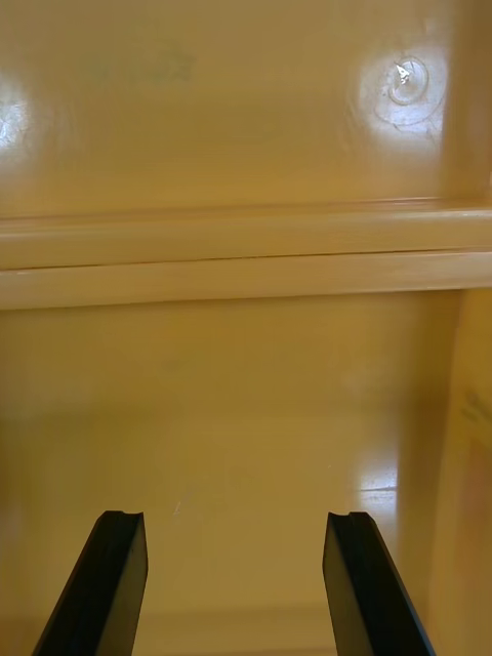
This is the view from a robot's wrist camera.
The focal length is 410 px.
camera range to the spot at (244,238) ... 15.0 centimeters.
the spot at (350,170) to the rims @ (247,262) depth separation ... 5.3 centimeters.
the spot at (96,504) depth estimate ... 25.5 centimeters.
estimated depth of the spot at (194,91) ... 19.4 centimeters.
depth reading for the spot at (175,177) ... 20.5 centimeters.
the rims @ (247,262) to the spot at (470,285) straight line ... 8.7 centimeters.
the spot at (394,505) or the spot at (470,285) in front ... The spot at (470,285).
